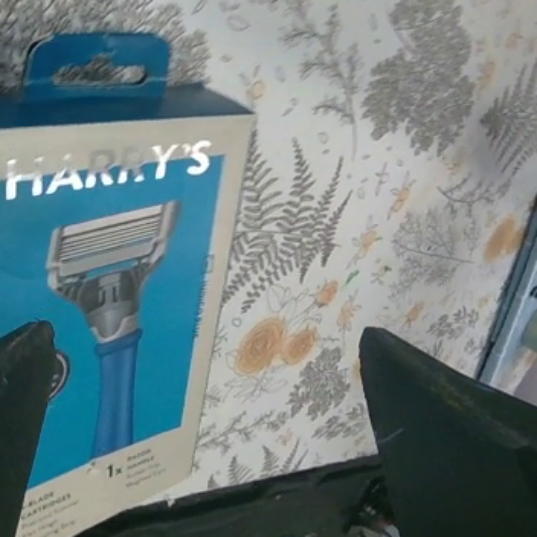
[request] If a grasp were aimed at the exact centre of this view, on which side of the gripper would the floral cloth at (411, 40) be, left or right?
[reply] right
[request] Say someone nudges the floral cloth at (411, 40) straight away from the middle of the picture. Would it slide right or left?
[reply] right
